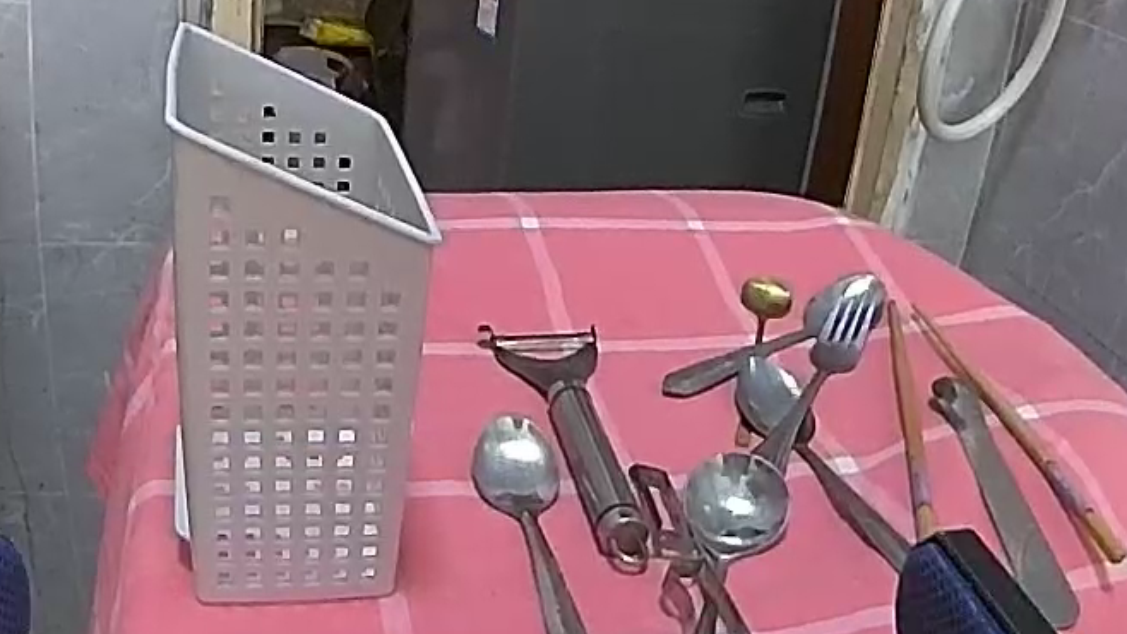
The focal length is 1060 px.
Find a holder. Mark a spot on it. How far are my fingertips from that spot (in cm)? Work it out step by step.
Where the fingertips would meet: pixel (463, 511), depth: about 13.1 cm
Holder: pixel (295, 362), depth: about 30.0 cm
Ahead = object depth - fingertip depth = 30.0 - 13.1 = 16.9 cm
Right of the fingertips: about -4.9 cm
Down from the fingertips: about 0.1 cm
Distance = sqrt(ahead^2 + right^2 + down^2) = sqrt(16.9^2 + (-4.9)^2 + 0.1^2) = 17.6 cm
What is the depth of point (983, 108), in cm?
106.5
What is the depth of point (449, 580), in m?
0.357
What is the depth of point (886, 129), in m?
1.101
